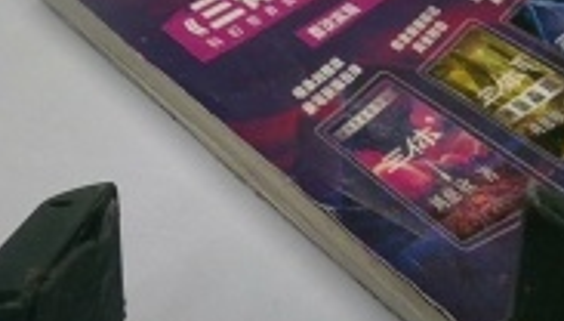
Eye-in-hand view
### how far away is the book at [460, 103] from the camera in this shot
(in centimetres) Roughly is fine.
22cm

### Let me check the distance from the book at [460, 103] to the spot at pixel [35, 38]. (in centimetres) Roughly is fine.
15cm

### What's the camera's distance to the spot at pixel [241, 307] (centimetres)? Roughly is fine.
17cm

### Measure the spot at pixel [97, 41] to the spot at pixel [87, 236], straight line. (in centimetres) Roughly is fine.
16cm

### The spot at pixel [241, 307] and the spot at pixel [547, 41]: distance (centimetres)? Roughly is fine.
15cm

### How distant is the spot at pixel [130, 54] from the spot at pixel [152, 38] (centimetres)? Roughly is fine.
1cm

